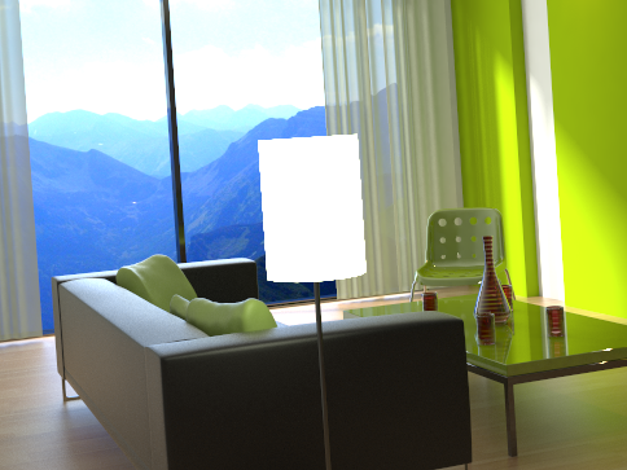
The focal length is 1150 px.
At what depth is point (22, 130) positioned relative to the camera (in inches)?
300

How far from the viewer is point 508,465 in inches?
167

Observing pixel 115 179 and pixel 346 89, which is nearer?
pixel 346 89

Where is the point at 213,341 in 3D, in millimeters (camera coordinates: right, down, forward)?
(-310, 327, 3597)

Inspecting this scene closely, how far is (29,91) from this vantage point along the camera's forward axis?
13.8m

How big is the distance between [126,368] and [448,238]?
3159 mm

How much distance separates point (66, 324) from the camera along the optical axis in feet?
17.8

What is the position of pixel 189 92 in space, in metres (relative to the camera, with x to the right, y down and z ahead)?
(-1.55, -1.79, 14.35)

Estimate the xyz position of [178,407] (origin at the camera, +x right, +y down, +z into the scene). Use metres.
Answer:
(-0.40, 0.51, 3.45)

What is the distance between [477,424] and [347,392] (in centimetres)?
138

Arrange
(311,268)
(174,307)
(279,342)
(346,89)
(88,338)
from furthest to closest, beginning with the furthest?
1. (346,89)
2. (88,338)
3. (174,307)
4. (279,342)
5. (311,268)

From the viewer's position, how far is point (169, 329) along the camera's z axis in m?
3.91

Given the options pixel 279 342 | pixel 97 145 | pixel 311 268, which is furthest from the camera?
pixel 97 145

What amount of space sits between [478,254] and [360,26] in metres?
2.45

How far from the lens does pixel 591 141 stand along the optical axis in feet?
23.6

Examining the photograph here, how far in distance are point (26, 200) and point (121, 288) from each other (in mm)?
2731

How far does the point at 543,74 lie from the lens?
7820 millimetres

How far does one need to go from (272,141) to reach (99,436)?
236 cm

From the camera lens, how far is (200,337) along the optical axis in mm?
3757

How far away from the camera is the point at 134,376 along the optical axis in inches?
153

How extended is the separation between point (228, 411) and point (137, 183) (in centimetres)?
1102

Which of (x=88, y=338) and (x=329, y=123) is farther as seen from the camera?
(x=329, y=123)

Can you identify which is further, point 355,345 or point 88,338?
point 88,338
